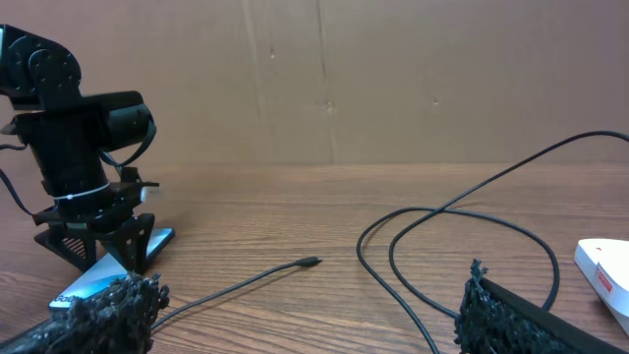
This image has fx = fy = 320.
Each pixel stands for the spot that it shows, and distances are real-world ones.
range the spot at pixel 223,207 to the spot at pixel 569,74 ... 59.1 centimetres
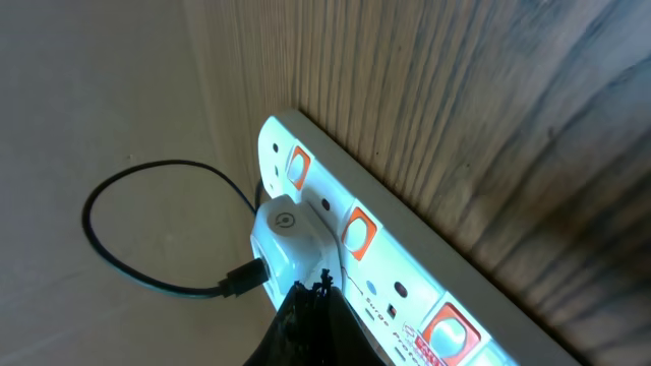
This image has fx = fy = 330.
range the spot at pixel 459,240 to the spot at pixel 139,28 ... 39.7 centimetres
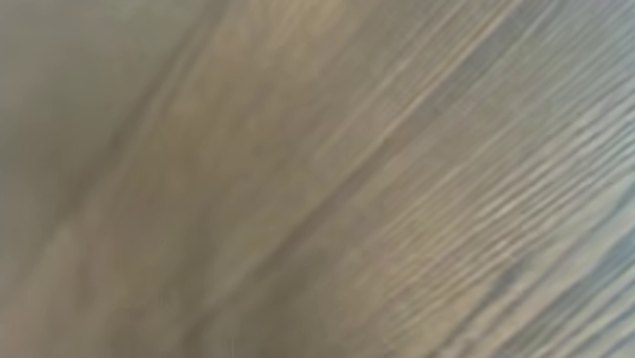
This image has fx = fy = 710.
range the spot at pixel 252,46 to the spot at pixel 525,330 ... 24.6 centimetres
